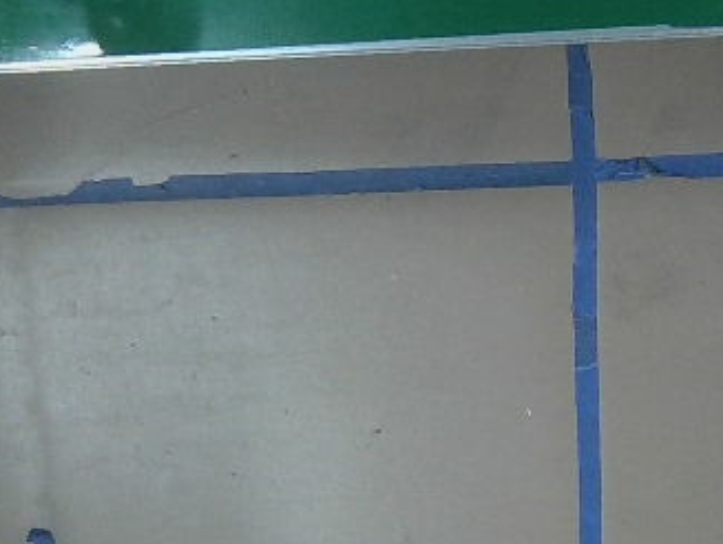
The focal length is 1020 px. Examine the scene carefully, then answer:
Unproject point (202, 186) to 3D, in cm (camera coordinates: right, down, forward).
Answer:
(-6.6, -3.5, 44.8)

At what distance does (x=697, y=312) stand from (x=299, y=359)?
0.569ft

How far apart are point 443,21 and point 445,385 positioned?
162mm

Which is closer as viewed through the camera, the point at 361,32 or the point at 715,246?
the point at 361,32

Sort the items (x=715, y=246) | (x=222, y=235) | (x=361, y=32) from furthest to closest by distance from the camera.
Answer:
(x=222, y=235)
(x=715, y=246)
(x=361, y=32)

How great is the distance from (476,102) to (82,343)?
19.9 centimetres

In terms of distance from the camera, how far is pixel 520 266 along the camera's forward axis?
43.3 centimetres

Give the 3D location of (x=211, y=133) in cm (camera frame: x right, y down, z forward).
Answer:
(-6.1, -5.7, 44.5)

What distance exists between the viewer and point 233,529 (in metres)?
0.465

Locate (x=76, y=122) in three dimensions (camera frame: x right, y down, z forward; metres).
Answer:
(-0.117, -0.061, 0.452)

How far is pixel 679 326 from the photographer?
1.399 ft

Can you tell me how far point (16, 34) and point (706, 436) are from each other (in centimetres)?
31.3

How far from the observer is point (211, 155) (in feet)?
1.462

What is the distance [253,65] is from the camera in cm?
43.9

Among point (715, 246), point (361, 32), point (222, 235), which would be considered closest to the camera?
point (361, 32)

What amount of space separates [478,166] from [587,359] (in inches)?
3.73

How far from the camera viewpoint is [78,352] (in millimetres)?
465

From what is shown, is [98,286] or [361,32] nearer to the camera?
[361,32]

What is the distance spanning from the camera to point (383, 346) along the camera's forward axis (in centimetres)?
44.6

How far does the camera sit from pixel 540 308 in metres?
0.434

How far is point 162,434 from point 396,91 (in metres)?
0.181

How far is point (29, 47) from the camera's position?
14.89 inches
